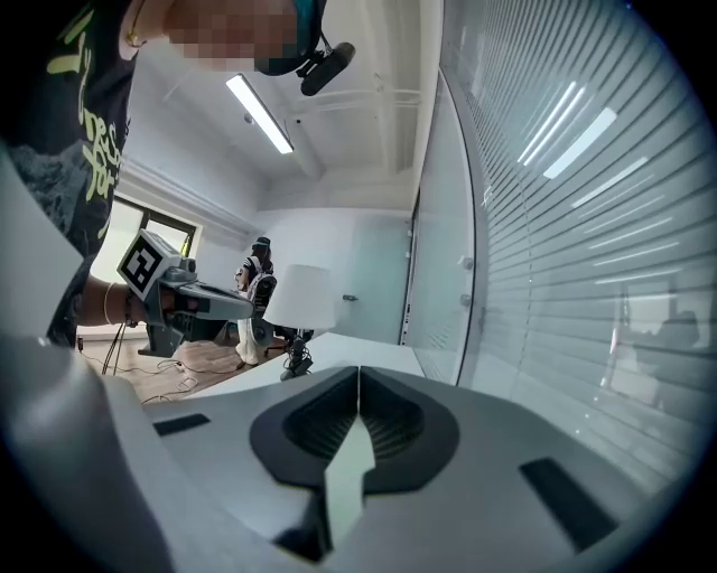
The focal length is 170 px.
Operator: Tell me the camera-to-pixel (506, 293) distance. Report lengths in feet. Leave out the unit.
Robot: 0.9
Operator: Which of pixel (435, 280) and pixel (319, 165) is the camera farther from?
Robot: pixel (319, 165)
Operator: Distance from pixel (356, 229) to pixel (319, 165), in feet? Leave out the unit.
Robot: 4.9
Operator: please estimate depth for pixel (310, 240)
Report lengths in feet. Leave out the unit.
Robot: 8.5
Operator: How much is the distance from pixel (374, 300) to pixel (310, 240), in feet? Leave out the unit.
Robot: 4.6
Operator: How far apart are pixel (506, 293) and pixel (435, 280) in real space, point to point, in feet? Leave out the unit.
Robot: 1.8
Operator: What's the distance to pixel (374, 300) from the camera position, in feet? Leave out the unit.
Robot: 7.7
